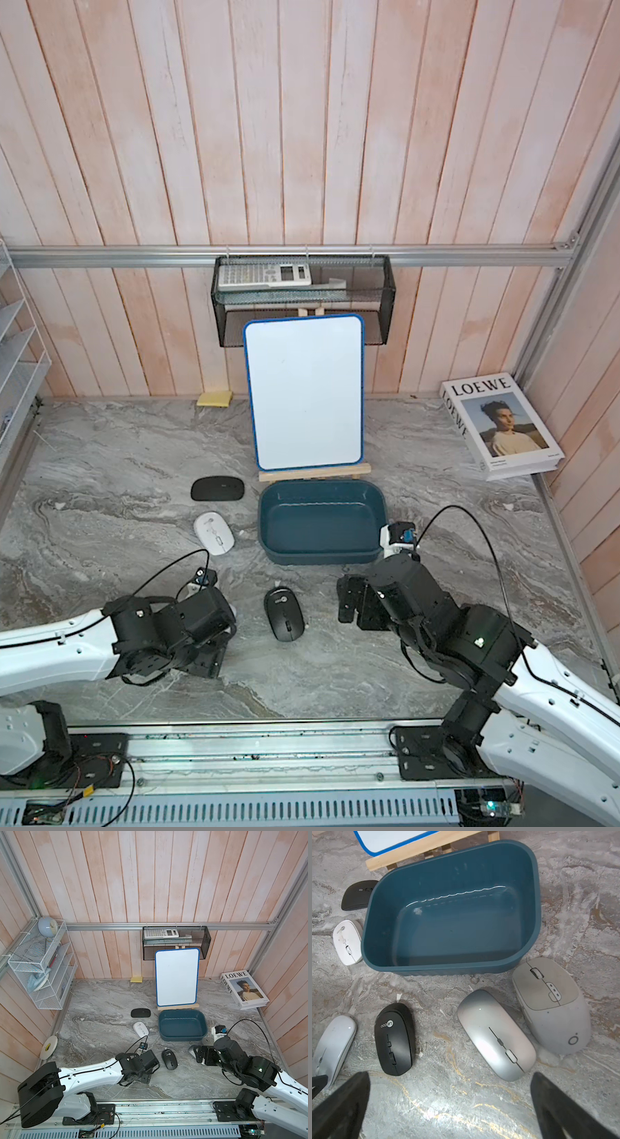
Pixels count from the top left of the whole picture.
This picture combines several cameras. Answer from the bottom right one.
**Question:** Say whether the matt black mouse at [394, 1039] is less than 250 millimeters from the pincer tips.
**Answer:** yes

**Question:** Compared with the jaws, is the storage box at [442, 970] on the left or the right?
**Answer:** left

**Question:** Where does the silver mouse at [496, 1037] sit, left or right, with respect to the gripper?
**Answer:** right

**Question:** Robot self-check: advance 200 millimeters in gripper direction; still short of the storage box at [442, 970]?
**Answer:** no

**Question:** lateral delta fingertips to the stout grey mouse at [552, 1004]
**Answer:** 111 millimeters right

